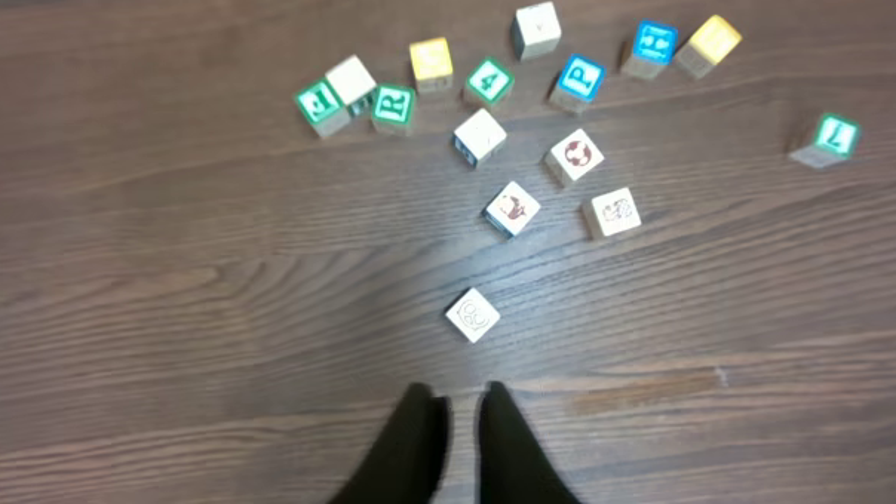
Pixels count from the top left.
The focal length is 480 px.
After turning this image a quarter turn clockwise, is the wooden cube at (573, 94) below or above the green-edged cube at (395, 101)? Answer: below
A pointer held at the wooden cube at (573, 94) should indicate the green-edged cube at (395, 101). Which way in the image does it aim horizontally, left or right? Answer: left
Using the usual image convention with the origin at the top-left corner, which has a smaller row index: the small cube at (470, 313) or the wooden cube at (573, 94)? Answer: the wooden cube
